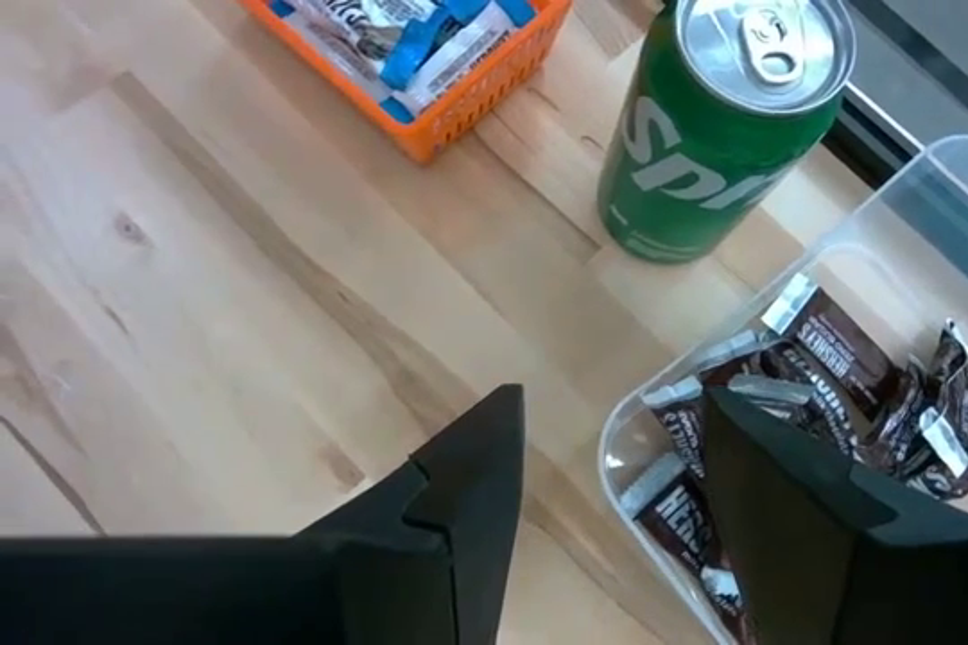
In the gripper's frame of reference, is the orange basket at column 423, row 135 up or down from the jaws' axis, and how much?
Up 4.3 centimeters
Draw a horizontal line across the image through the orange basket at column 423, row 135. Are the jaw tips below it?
Yes
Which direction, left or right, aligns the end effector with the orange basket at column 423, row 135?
Left
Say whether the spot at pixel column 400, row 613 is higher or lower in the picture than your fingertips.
Lower
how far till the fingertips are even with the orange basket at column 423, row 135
Approximately 15.0 centimeters
